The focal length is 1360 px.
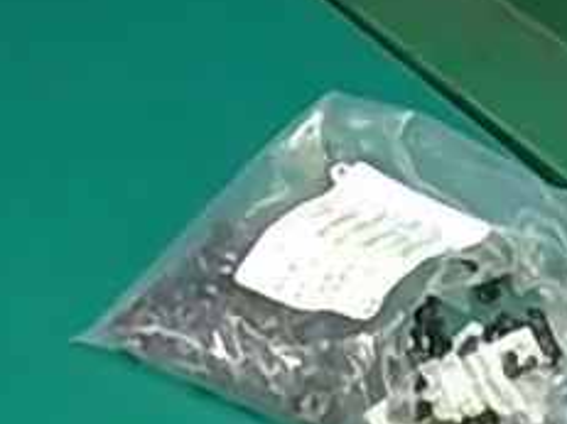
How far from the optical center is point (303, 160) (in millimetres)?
447

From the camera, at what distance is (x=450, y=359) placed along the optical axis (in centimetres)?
40.0

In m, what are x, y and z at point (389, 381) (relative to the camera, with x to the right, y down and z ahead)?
(0.029, 0.047, 0.378)

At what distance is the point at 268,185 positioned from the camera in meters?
0.445

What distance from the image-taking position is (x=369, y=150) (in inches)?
17.61

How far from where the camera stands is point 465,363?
1.309ft

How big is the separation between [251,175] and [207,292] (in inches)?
2.10

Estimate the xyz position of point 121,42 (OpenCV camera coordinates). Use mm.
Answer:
(-115, -121, 973)

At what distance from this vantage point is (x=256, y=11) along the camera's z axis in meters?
0.908

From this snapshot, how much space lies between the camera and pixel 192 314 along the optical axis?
402 millimetres

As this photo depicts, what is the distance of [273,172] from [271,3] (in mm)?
465

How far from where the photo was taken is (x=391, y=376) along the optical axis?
0.378m

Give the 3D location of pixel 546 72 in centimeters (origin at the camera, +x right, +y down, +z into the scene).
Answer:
(9.9, -5.3, 50.9)

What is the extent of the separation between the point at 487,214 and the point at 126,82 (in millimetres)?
626

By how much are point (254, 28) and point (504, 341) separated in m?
0.563

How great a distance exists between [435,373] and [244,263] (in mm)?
64

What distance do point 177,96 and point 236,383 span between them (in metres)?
0.646

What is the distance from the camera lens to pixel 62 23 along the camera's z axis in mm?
1011
